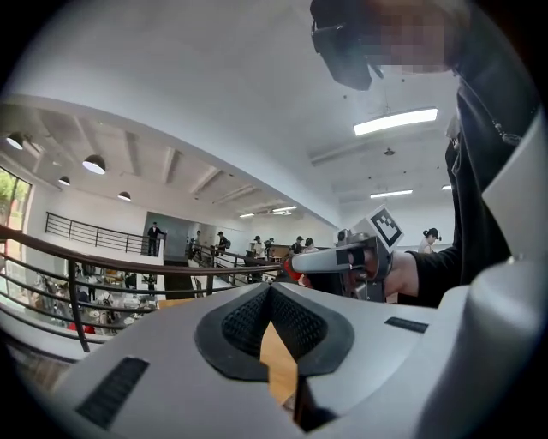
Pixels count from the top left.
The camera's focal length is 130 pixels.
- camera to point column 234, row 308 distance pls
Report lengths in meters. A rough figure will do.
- around 0.07 m
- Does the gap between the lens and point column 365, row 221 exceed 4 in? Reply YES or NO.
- YES
